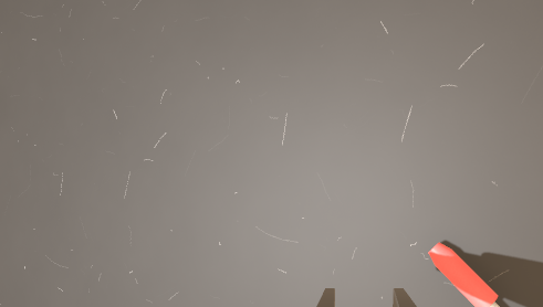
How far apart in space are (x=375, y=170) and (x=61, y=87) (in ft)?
0.94

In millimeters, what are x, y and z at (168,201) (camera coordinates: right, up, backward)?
(-72, -36, -295)

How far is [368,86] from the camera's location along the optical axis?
0.709 feet

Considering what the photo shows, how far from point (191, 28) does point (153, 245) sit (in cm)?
16.0

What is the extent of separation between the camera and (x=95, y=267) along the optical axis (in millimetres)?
334

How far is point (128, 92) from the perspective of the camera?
32.2cm

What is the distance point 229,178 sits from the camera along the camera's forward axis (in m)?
0.27

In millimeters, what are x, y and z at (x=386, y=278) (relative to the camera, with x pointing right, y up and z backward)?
(65, -70, -203)

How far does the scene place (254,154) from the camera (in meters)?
0.26

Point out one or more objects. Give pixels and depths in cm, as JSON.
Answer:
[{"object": "plug", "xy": [467, 282], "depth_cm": 17.0}]

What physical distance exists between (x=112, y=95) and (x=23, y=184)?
13.4 centimetres

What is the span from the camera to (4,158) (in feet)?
1.33

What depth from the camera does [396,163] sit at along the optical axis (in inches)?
8.05

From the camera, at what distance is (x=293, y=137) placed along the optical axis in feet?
0.79
